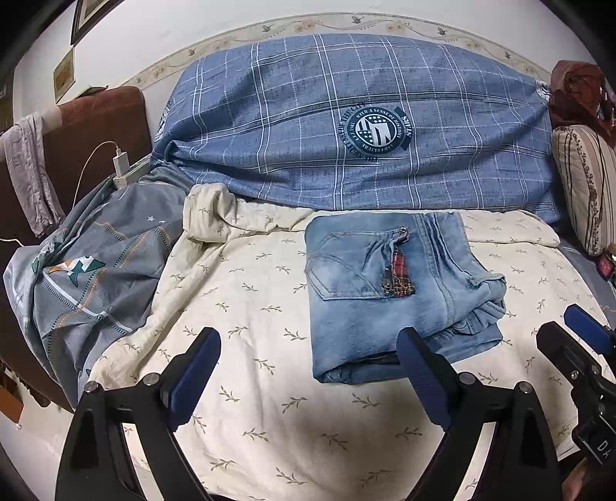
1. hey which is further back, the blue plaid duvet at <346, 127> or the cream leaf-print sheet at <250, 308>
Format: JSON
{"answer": "blue plaid duvet"}
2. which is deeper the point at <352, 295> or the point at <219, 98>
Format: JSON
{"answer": "point at <219, 98>"}
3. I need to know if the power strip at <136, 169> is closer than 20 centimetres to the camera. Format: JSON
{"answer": false}
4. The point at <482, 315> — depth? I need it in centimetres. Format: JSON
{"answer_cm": 17.7}
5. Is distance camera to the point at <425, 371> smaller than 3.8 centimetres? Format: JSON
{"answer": false}
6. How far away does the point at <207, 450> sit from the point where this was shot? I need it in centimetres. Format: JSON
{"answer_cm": 15.8}
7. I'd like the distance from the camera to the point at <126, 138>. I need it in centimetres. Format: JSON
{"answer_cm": 60.5}
